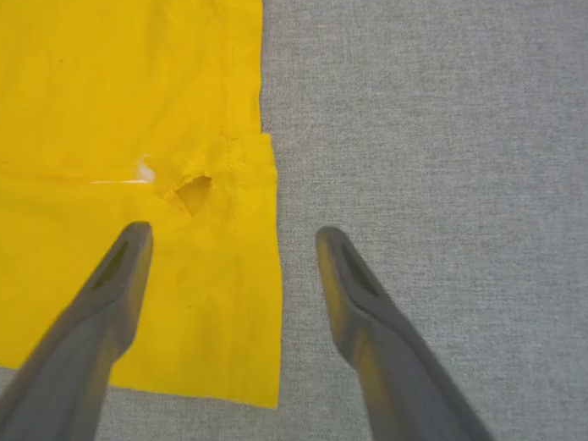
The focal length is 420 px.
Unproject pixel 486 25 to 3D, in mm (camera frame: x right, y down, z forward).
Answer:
(82, -84, 190)

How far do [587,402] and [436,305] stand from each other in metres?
0.062

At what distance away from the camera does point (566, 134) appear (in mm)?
183

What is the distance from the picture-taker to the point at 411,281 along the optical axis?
0.564 ft

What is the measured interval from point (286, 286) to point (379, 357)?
94mm

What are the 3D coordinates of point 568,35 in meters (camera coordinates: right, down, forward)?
(0.114, -0.078, 0.191)

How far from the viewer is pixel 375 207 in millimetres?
175

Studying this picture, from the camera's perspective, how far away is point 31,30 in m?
0.182

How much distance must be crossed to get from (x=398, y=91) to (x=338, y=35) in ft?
0.119

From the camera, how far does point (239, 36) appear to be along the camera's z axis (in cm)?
18.1

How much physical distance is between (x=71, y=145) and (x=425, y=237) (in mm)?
154

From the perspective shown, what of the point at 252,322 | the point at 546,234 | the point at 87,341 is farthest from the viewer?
the point at 546,234

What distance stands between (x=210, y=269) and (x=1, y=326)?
0.310ft

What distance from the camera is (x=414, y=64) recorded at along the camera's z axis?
0.186 meters

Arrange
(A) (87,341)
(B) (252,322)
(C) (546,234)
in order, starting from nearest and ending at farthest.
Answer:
1. (A) (87,341)
2. (B) (252,322)
3. (C) (546,234)

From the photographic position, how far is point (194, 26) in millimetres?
182

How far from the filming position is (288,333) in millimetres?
169

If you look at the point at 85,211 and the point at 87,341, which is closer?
the point at 87,341

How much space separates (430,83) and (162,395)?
16.9cm

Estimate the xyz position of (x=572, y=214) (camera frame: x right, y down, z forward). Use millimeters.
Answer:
(105, -3, 178)

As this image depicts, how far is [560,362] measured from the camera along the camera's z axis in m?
0.171

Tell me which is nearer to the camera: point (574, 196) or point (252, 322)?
point (252, 322)
